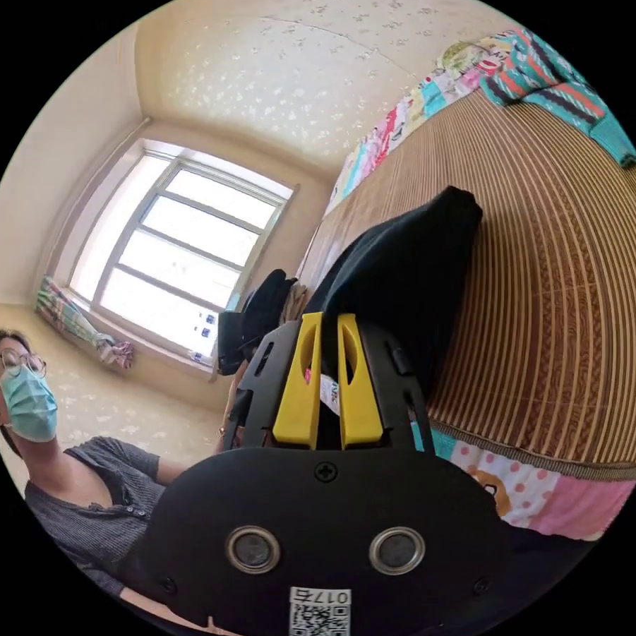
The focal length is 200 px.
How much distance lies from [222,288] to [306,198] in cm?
118.8

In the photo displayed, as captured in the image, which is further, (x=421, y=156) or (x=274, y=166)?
(x=274, y=166)

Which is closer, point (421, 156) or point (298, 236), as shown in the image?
point (421, 156)

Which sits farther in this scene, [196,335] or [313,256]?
[196,335]

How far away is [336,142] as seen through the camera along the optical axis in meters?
1.276

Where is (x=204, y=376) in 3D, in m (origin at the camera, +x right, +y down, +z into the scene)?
(-0.994, 0.508, 1.518)

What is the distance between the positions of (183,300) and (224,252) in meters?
0.602

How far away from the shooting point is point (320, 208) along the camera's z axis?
177.6 centimetres

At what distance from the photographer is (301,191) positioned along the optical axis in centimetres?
171.5

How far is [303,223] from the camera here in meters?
1.739

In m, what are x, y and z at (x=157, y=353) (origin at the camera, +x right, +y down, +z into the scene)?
(-1.400, 0.303, 1.368)

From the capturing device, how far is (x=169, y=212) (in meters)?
1.523

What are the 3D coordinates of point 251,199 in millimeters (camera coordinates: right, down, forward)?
(-707, -1250, 1807)

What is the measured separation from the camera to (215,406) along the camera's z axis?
5.098 feet

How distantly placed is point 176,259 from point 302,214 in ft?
4.246

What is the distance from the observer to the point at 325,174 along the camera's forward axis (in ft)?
5.482

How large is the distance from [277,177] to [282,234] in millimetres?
633

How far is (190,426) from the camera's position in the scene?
1.178m

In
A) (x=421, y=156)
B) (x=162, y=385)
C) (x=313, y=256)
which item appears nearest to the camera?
(x=421, y=156)

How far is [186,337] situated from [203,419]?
749 millimetres

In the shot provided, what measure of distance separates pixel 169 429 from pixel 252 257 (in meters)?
1.605

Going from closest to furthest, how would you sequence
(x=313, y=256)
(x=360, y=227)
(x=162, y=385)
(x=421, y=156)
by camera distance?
(x=421, y=156), (x=360, y=227), (x=313, y=256), (x=162, y=385)

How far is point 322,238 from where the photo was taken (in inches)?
38.88
